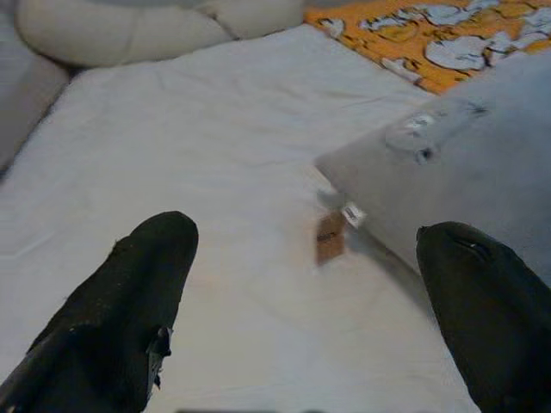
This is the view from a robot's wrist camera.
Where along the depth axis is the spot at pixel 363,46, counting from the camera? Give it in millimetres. 794 mm
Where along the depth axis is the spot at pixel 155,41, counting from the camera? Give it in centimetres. 90.1 cm
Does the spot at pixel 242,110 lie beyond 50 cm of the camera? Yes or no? yes
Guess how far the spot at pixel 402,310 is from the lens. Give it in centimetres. 30.5 cm
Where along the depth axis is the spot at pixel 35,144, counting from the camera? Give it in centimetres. 62.2 cm
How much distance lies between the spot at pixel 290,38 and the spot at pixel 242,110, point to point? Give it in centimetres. 39.3 cm
